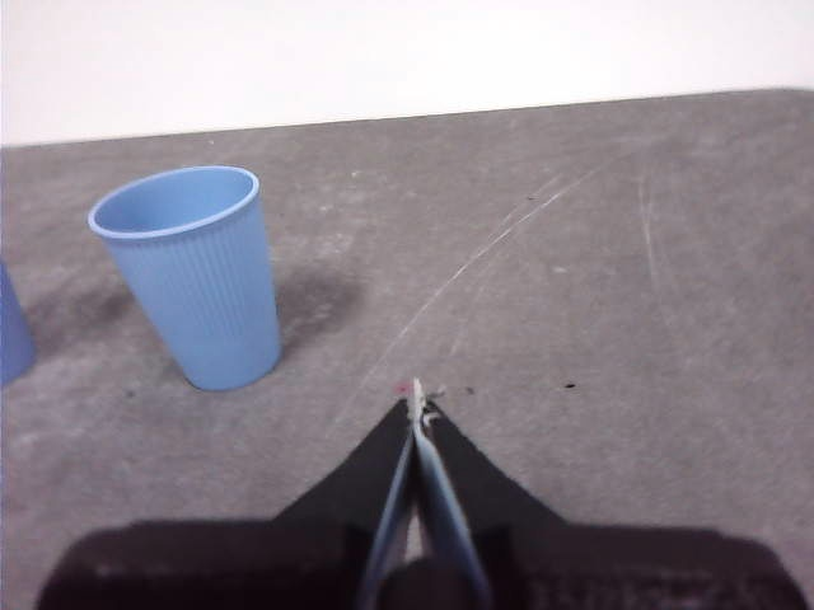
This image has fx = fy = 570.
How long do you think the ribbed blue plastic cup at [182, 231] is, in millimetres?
122
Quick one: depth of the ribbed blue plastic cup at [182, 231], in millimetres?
259
